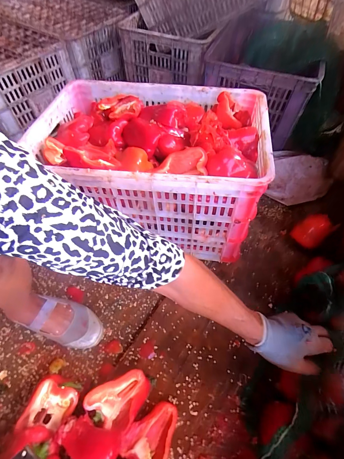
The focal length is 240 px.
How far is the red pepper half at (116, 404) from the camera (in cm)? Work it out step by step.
Endpoints: (147, 377), (102, 427)
Actual span ≈ 12.9 cm
Span in the image = √((147 − 102)² + (427 − 377)²) = 67 px
Depth = focal length × actual span / span in the image = 240 × 12.9 / 67 = 46.2 cm
